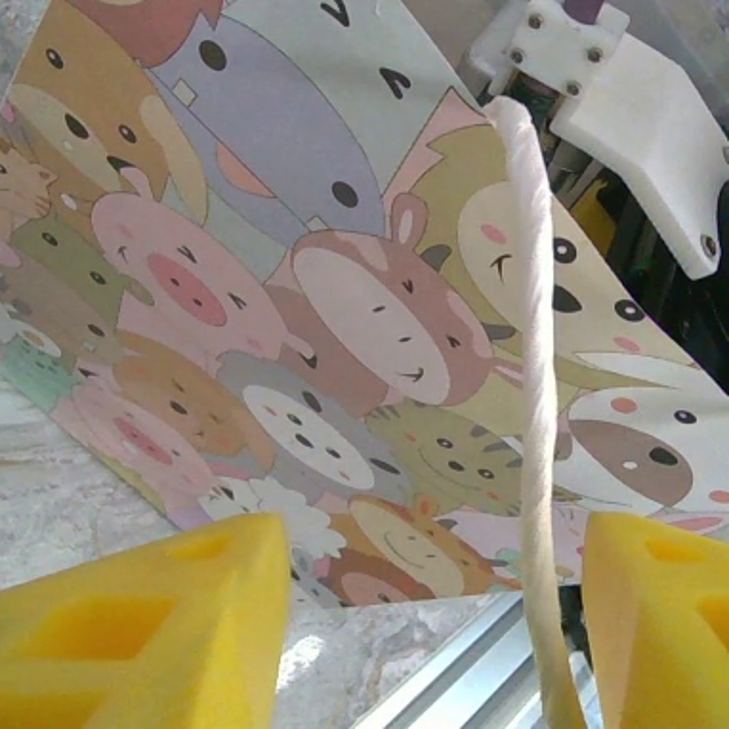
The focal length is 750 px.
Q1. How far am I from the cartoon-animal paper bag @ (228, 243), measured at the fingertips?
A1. 11.0 centimeters

